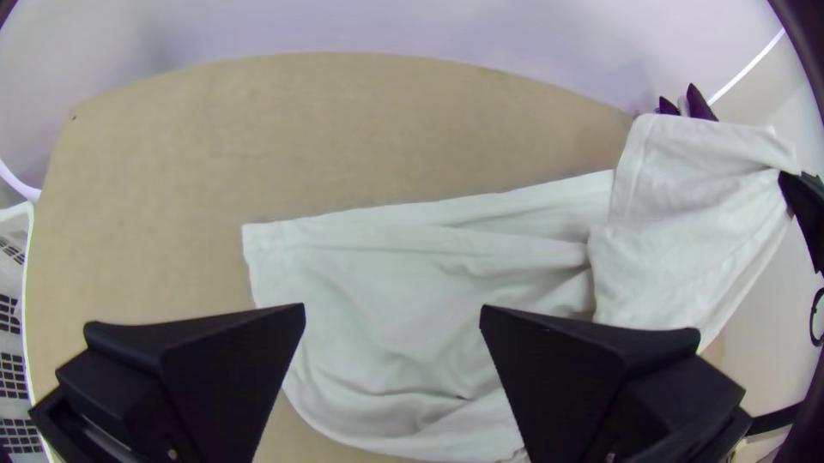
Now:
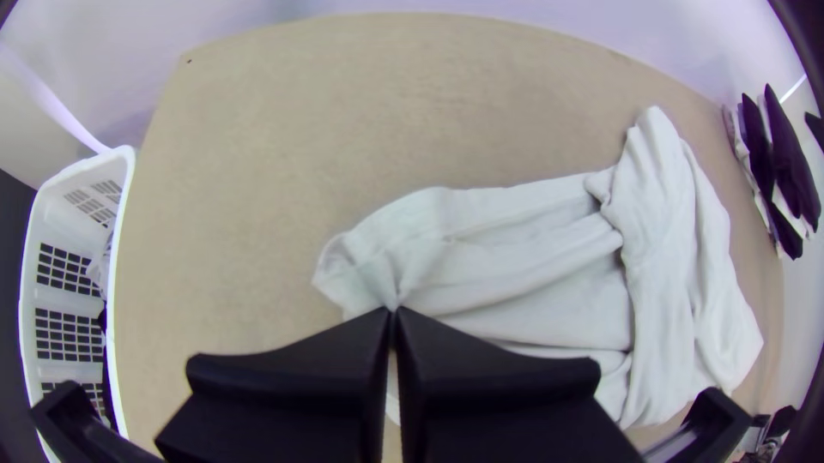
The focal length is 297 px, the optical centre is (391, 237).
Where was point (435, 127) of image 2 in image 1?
[235, 188]
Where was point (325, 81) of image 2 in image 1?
[157, 146]
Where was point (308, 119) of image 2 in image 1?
[139, 187]
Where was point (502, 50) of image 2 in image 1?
[331, 87]
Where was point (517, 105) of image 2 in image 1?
[327, 151]
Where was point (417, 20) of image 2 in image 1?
[253, 65]
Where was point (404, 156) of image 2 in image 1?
[204, 222]
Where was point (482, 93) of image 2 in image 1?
[291, 143]
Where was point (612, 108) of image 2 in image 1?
[461, 135]
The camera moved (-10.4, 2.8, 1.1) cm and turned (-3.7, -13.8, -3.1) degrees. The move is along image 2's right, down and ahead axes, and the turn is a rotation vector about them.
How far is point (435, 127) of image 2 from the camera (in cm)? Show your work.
Match in image 1: (235, 188)
Lens distortion: too large to triangulate
Depth ≈ 22.3 cm
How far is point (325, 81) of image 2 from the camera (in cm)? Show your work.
Match in image 1: (157, 146)
Lens distortion: too large to triangulate
Depth ≈ 23.7 cm
